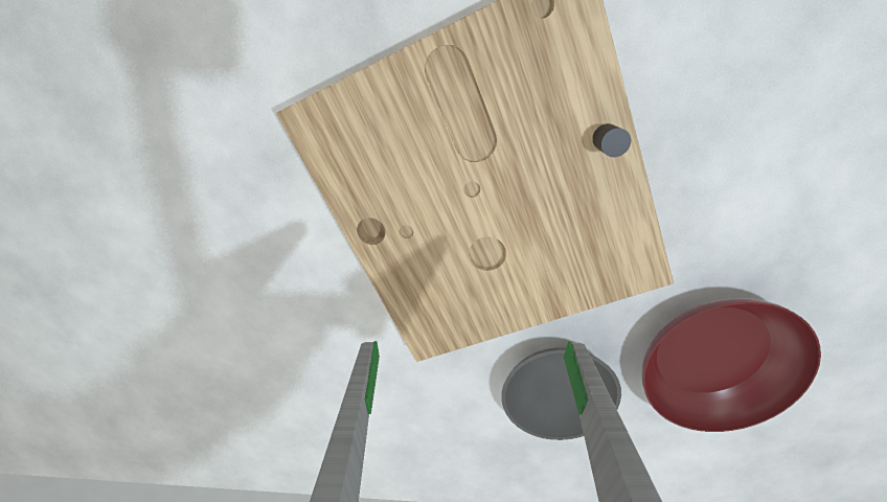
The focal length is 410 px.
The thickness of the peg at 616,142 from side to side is 1.5 centimeters.
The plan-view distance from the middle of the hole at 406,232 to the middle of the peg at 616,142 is 13.0 centimeters.
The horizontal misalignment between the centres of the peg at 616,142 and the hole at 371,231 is 15.1 centimeters.
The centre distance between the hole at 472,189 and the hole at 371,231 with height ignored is 7.1 centimeters.
